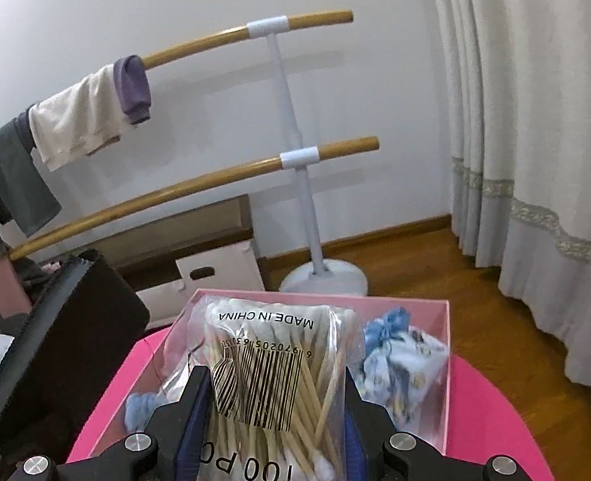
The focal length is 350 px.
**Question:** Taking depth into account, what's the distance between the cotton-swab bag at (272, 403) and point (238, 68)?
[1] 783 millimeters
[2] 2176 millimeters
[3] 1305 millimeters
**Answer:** [3] 1305 millimeters

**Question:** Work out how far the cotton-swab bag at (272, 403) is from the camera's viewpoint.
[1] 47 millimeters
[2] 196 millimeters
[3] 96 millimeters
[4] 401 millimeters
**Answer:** [3] 96 millimeters

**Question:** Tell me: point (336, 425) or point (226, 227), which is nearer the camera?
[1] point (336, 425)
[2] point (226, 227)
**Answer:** [1] point (336, 425)

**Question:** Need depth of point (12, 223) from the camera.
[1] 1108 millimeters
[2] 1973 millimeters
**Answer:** [1] 1108 millimeters

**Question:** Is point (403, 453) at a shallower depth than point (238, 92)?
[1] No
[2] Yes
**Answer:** [2] Yes

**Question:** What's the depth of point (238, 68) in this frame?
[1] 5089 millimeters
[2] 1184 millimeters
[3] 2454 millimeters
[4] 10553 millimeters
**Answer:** [2] 1184 millimeters

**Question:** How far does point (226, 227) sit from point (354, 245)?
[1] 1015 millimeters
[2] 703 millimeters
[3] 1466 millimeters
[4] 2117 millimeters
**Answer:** [2] 703 millimeters

